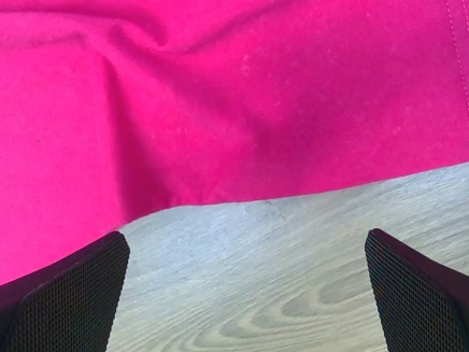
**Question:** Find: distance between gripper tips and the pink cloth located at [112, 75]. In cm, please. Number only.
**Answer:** 11.8

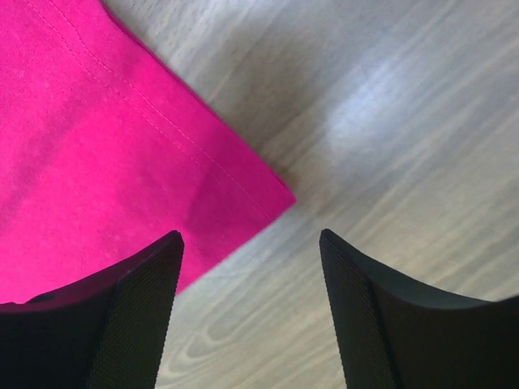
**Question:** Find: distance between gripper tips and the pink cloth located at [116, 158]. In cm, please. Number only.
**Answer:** 7.2

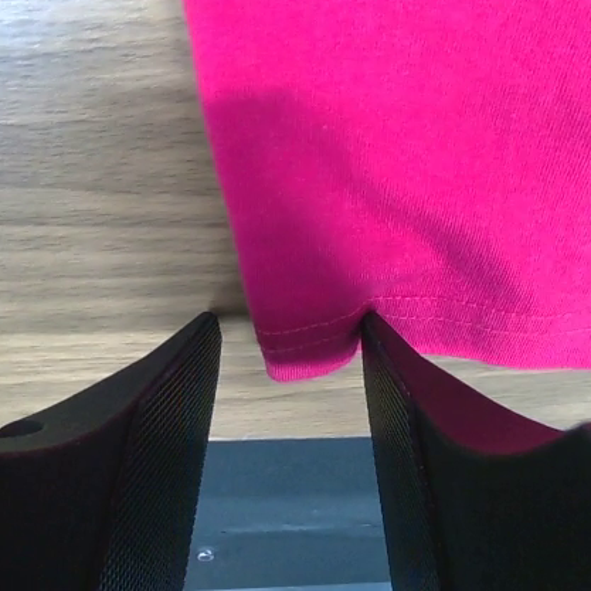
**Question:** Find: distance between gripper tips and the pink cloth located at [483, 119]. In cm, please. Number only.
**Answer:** 7.0

